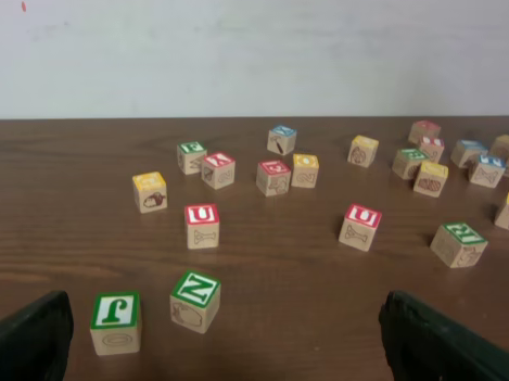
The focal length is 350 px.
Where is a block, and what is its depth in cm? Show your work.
Position in the image: (195, 295)
Edge pixels: (186, 327), (203, 274)
Apparent span = sqrt((203 - 186)**2 + (327 - 274)**2) = 56 px
Physical span ~ 4.1 cm
Distance = focal length * physical span / apparent span = 350 * 4.1 / 56 = 25.6 cm
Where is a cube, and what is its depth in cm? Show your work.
Position in the image: (458, 244)
Edge pixels: (439, 230), (476, 260)
Apparent span = sqrt((476 - 439)**2 + (260 - 230)**2) = 48 px
Physical span ~ 4.3 cm
Distance = focal length * physical span / apparent span = 350 * 4.3 / 48 = 31.4 cm
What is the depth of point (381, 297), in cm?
29.9
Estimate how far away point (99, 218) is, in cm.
37.3
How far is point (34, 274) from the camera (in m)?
0.306
